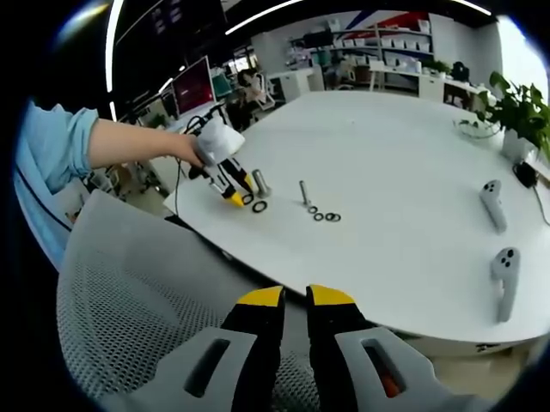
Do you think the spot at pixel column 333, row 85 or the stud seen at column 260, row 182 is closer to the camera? Should be the stud seen at column 260, row 182.
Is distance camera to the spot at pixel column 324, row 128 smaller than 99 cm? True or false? true
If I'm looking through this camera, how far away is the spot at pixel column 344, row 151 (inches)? The spot at pixel column 344, row 151 sits about 18.4 in away.
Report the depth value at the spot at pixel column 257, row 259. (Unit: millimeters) It's roughly 303 mm from the lens.
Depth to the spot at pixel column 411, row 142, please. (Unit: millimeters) Roughly 430 mm.
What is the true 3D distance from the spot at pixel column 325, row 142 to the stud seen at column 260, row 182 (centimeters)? That's roughly 25.8 cm.
